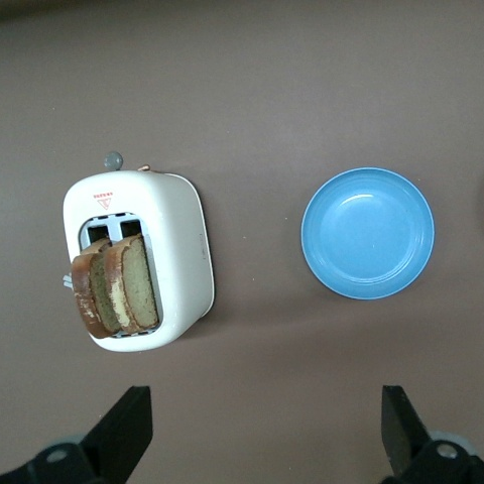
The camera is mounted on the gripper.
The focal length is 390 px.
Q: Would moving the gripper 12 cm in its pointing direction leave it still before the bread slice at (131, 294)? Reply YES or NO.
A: YES
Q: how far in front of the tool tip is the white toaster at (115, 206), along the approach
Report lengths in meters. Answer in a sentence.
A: The white toaster at (115, 206) lies ahead of the gripper tips, along the gripper axis, by 0.304 m.
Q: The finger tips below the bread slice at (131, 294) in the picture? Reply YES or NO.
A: YES.
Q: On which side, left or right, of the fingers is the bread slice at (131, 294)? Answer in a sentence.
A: Aligning the TCP with the bread slice at (131, 294) requires a shift to the left.
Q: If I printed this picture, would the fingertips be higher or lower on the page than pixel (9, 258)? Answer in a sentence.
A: In the picture, the fingertips appear lower than pixel (9, 258).
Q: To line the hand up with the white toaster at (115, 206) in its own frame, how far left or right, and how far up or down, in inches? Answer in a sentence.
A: The in-plane displacement from the gripper axis to the white toaster at (115, 206) amounts to 7.9 in left and 3.3 in up.
